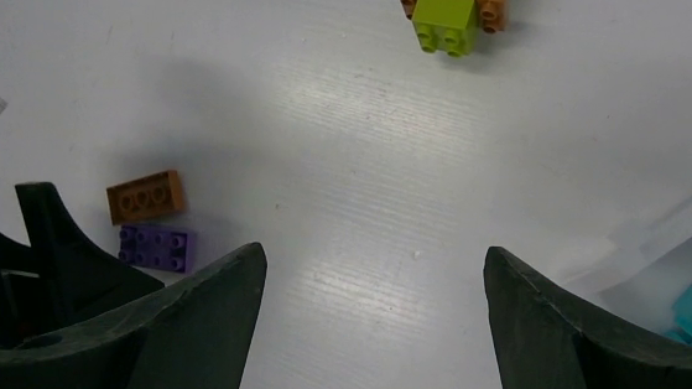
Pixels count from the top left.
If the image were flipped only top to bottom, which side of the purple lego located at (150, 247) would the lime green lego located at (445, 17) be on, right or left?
right

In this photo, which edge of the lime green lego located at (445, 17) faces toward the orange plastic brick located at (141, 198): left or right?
left

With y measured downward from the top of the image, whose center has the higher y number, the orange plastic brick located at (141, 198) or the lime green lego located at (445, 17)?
the orange plastic brick

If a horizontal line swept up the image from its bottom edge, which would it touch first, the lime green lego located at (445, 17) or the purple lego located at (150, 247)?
the purple lego

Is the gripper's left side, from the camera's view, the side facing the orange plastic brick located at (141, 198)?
yes

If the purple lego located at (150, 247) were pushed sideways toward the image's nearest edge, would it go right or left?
left

